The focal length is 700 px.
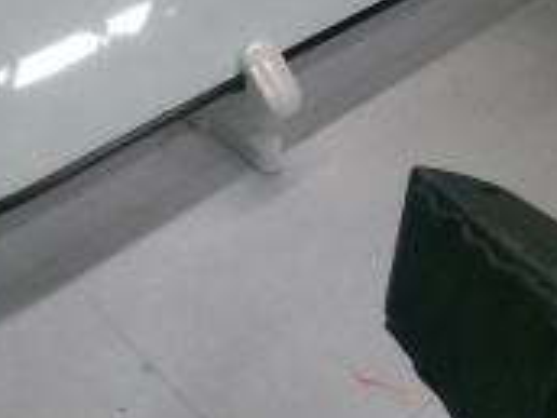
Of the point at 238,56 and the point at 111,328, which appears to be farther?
the point at 238,56

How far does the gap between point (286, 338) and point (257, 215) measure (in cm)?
4.2

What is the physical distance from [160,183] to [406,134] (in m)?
0.08

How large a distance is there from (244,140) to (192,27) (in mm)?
39

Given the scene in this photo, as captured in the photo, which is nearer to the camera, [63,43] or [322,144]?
[63,43]

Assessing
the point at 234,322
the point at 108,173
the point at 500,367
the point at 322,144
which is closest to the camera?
the point at 500,367

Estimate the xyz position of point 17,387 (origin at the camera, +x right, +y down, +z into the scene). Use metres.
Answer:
(-0.061, 0.042, 0.156)

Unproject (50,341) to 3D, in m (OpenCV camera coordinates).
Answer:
(-0.056, 0.033, 0.166)

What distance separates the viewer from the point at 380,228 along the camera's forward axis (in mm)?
213

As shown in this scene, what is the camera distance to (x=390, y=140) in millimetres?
241

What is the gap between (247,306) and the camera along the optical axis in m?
0.19

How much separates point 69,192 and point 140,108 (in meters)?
0.04

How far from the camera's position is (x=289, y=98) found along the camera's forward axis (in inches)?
7.94

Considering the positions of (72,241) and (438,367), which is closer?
(438,367)

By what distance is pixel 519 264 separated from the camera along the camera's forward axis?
0.294 feet

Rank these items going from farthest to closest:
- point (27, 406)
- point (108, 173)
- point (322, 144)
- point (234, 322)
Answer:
point (322, 144) → point (108, 173) → point (234, 322) → point (27, 406)

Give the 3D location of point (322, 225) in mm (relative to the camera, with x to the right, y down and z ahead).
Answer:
(12, 5, 211)

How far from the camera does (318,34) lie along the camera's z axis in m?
0.22

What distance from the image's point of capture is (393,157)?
23.6cm

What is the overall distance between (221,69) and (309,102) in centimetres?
5.6

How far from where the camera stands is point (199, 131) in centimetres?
23.0

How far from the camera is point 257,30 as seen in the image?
206 mm

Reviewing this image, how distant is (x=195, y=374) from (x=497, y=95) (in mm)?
155
